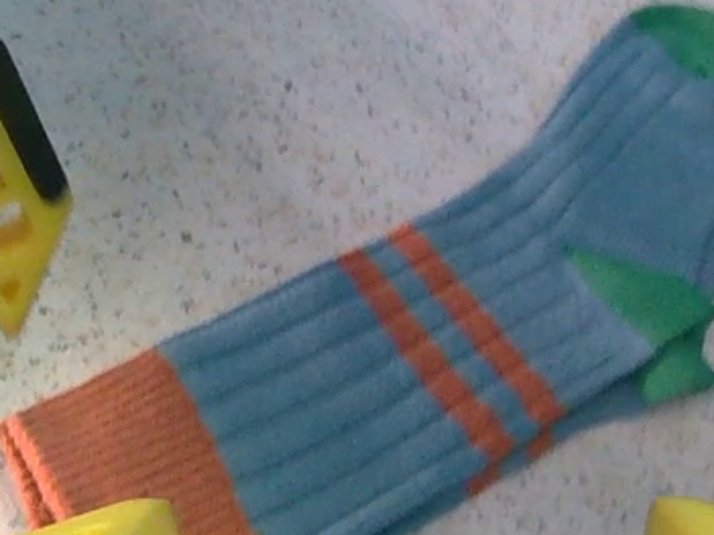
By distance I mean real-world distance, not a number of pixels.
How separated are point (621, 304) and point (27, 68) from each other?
0.215m

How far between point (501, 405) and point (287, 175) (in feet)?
0.345

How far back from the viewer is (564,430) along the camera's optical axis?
0.773 feet

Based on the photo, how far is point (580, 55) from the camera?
1.066 ft

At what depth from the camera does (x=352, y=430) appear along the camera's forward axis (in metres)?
0.216

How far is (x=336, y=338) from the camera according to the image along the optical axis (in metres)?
0.230

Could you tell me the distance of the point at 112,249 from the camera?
0.246 meters

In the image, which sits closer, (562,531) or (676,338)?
(562,531)

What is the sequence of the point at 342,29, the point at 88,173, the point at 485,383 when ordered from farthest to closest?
1. the point at 342,29
2. the point at 88,173
3. the point at 485,383

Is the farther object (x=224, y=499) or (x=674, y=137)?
(x=674, y=137)

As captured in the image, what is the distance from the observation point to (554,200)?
10.79 inches

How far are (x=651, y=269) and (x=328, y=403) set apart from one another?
4.69 inches

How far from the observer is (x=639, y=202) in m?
0.278

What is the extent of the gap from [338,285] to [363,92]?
0.090 m

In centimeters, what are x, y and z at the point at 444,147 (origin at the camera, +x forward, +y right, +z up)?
(28.7, 3.2, 4.4)

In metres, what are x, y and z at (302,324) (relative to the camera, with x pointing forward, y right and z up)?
(0.231, -0.016, -0.016)

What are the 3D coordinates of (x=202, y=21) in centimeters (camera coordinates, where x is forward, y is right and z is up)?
(30.2, -5.8, 9.3)

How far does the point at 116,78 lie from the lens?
0.924ft

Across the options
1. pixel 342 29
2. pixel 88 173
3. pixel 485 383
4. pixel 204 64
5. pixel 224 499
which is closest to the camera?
pixel 224 499

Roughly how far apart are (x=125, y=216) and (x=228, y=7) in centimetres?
10.4

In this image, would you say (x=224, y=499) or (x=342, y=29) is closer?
(x=224, y=499)

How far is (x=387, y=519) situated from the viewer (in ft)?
0.673

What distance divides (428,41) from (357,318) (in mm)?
136
